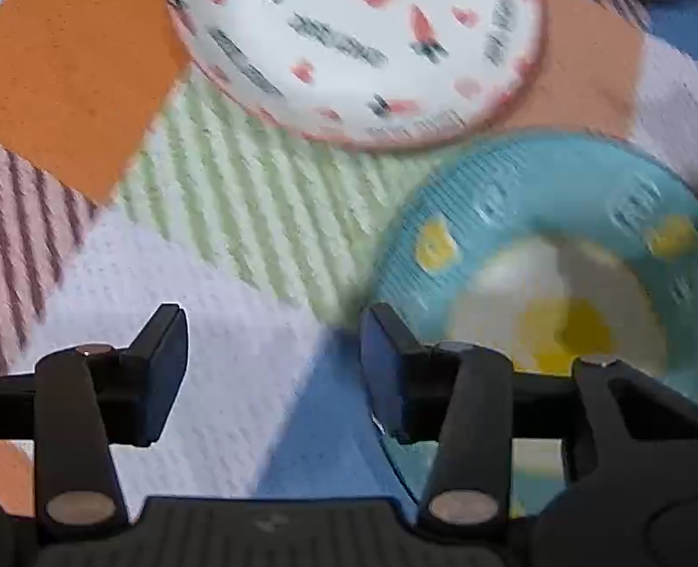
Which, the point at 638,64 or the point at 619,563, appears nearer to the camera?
the point at 619,563

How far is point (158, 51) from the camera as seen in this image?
1.055 feet

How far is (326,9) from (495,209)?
142 mm

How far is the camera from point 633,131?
1.144 feet

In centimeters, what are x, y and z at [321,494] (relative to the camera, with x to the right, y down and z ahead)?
(-1.0, 9.6, 28.6)

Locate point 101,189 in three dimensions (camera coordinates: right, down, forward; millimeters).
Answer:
(-121, -44, 302)

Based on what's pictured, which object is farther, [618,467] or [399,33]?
[399,33]

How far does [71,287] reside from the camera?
290mm

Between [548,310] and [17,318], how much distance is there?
255 millimetres

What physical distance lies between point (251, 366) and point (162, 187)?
0.097 meters

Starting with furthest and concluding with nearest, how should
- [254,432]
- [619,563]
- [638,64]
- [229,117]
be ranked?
[638,64] > [229,117] > [254,432] > [619,563]

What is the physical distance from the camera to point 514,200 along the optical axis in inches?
11.82

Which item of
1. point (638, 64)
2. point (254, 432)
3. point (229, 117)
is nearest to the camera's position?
point (254, 432)

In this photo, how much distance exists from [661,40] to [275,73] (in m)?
0.252

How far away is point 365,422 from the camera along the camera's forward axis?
297mm

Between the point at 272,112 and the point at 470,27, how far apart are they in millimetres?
129

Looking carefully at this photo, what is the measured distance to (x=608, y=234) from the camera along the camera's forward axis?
1.024 feet

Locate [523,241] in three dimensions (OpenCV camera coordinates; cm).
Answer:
(8.5, -1.9, 30.9)

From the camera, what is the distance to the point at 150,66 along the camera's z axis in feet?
1.046

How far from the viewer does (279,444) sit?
289mm

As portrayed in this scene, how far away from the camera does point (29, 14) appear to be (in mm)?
316

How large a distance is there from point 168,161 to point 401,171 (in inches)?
4.60
